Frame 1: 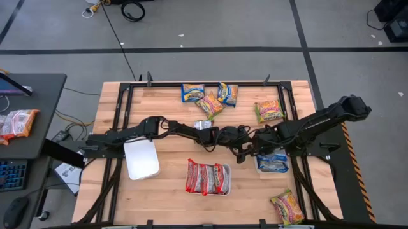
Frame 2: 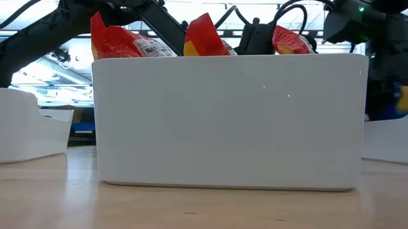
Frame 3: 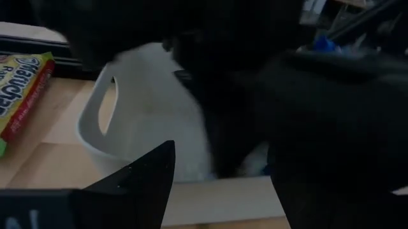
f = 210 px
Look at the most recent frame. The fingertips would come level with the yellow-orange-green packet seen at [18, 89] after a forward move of 0.086m.
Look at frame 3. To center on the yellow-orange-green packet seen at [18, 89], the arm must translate left.
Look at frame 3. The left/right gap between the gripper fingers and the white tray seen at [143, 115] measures 0.079m to the left.
